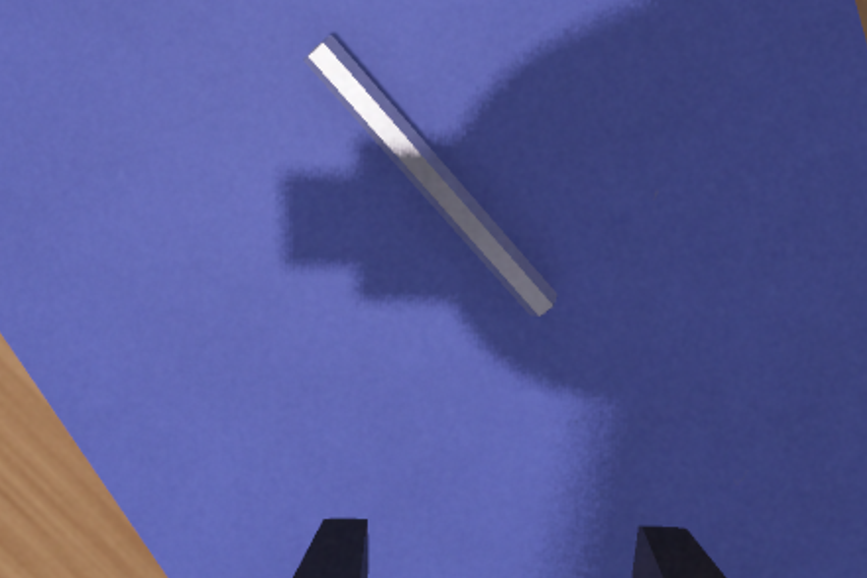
Input: In the gripper's camera frame: up or down to point at the driver bit located at x=429, y=175?
Output: Up.
Input: How far forward of the tool tip is the driver bit located at x=429, y=175, along the tool axis? (Unit: inches) A rough figure will do.
Output: 4 in.
Input: would 3 in of forward travel leave the gripper short of point x=256, y=319
Return a boolean.
Output: True
